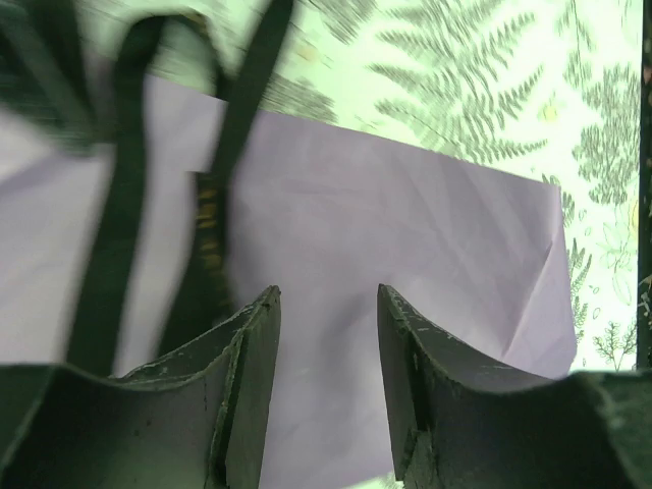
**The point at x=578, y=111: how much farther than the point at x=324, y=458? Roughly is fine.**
5 cm behind.

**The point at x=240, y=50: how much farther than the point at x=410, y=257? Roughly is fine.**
5 cm behind.

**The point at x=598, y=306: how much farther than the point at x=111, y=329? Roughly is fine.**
4 cm behind.

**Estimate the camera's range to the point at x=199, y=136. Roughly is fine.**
About 21 cm from the camera.

